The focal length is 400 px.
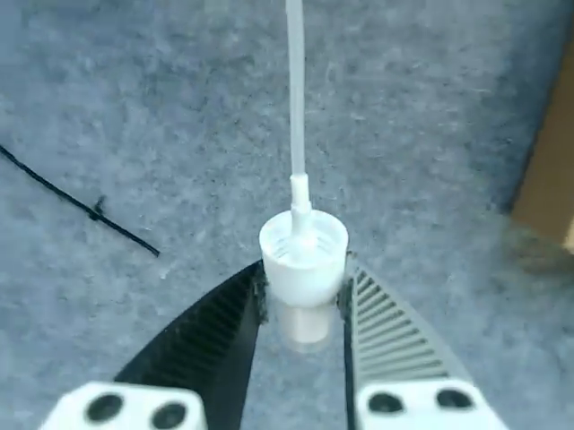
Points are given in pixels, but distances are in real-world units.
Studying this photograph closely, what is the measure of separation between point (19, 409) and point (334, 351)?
0.18 meters

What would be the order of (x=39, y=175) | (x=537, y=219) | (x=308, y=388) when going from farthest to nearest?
(x=308, y=388) → (x=39, y=175) → (x=537, y=219)

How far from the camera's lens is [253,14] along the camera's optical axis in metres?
0.17

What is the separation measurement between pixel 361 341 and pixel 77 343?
0.574 ft

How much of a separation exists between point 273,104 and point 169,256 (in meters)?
0.09

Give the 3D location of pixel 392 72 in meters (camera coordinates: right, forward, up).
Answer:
(0.045, 0.176, 0.062)

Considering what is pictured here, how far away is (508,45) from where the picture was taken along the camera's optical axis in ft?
0.56

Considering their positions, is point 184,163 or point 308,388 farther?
point 308,388

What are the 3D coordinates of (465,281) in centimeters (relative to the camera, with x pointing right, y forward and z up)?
(8.6, 19.6, -3.3)

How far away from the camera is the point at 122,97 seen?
18.1 centimetres

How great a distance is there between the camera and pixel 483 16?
0.17 metres

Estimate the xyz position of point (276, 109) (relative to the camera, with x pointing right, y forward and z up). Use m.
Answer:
(-0.005, 0.180, 0.047)

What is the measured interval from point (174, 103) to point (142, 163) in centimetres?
3.1

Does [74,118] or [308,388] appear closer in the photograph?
[74,118]

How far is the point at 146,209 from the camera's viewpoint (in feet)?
0.63

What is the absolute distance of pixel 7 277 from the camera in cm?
20.2

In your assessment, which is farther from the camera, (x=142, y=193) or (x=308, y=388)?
(x=308, y=388)

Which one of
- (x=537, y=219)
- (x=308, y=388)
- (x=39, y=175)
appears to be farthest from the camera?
(x=308, y=388)

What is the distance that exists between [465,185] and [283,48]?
102mm

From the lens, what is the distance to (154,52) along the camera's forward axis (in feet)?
0.58

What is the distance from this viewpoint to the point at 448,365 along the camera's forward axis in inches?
3.30

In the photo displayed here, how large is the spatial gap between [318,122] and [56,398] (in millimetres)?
200

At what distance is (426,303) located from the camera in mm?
199
